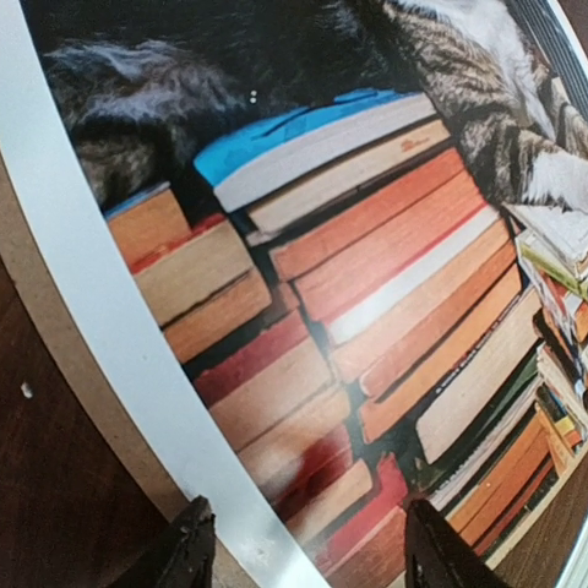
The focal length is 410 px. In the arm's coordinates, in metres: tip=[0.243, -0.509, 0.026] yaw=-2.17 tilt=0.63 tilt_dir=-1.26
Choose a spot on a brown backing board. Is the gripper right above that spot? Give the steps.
Brown backing board: pixel (20, 268)
Where the gripper would land: (291, 502)
Gap right in the image ≈ -0.068 m
Gap up in the image ≈ 0.060 m
Image right, in the arm's axes = (cos(yaw), sin(yaw)) = (cos(-2.17), sin(-2.17)) = (-0.564, -0.826)
Image up, in the arm's axes = (-sin(yaw), cos(yaw)) = (0.826, -0.564)
Move = gap right * image right + gap up * image up = -0.068 * (-0.564, -0.826) + 0.060 * (0.826, -0.564) = (0.088, 0.022) m
New position = tip + move = (0.243, -0.509) + (0.088, 0.022) = (0.331, -0.487) m
Length of the move = sqrt(0.088^2 + 0.022^2) = 0.091 m
Lined up (within 0.02 m)? 0.091 >= 0.02, so no
